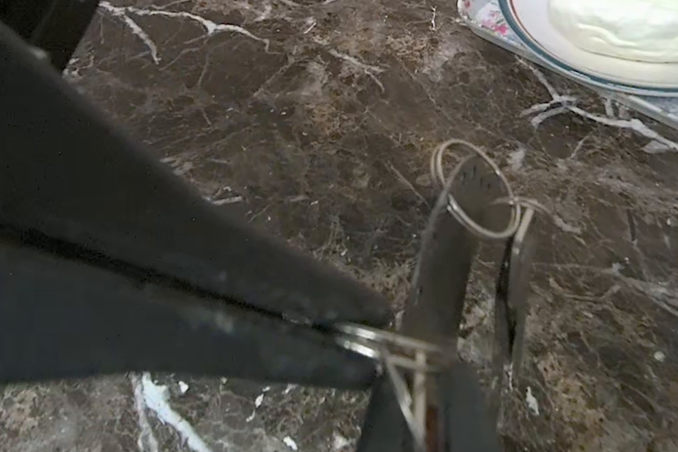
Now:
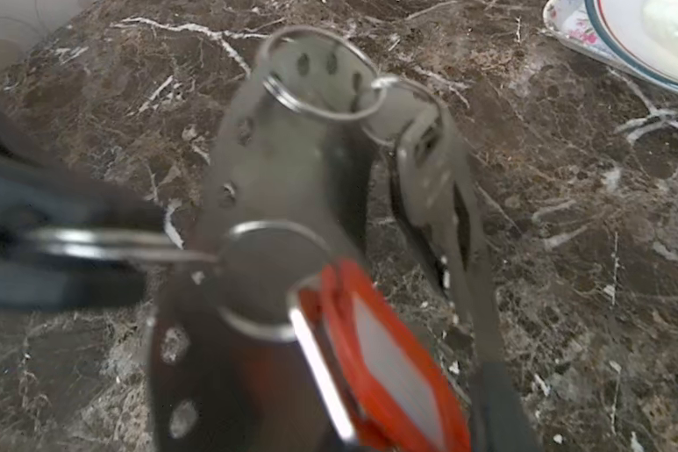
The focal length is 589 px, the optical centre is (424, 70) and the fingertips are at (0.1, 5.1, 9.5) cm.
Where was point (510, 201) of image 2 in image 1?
[421, 179]
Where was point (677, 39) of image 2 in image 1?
[579, 30]
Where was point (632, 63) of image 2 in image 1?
[540, 53]
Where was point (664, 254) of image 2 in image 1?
[561, 226]
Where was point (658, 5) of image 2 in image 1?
out of view
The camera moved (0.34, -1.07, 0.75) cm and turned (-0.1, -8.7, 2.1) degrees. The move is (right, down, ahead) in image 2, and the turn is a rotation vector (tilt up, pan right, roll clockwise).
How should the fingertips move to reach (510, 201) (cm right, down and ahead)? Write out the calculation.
In image 1: (421, 179)
Lens distortion: small
Corrected for the turn = (421, 179) rotated by (0.1, 8.7, -2.1) degrees = (515, 178)
Parallax in y = 178 - 201 = -23 px
Pixels from centre = 178 - 70 = 108 px
Depth = (focal length · move down - pixels from centre · move ahead) / parallax = (589 · (-1.07) - 108 · 0.75) / (-23) = (-630.23 - 81) / (-23) = -711.23 / (-23) = 30.9 cm
Right of the camera ≈ 4.5 cm
Down from the camera ≈ 6.4 cm
From the fingertips = (right, down, depth) - fingertips = (4.5, 6.4, 30.9) - (0.1, 5.1, 9.5) = (4.4, 1.3, 21.4) cm
Between the fingers? no
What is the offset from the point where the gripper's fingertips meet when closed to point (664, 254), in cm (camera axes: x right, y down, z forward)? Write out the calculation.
In image 1: (561, 226)
Lens distortion: small
Corrected for the turn = (561, 226) rotated by (0.1, 8.7, -2.1) degrees = (665, 226)
Parallax in y = 226 - 254 = -28 px
Pixels from centre = 226 - 70 = 156 px
Depth = (focal length · move down - pixels from centre · move ahead) / parallax = (589 · (-1.07) - 156 · 0.75) / (-28) = (-630.23 - 117) / (-28) = -747.23 / (-28) = 26.7 cm
Right of the camera ≈ 10.9 cm
Down from the camera ≈ 7.8 cm
From the fingertips = (right, down, depth) - fingertips = (10.9, 7.8, 26.7) - (0.1, 5.1, 9.5) = (10.8, 2.7, 17.2) cm
Between the fingers? no
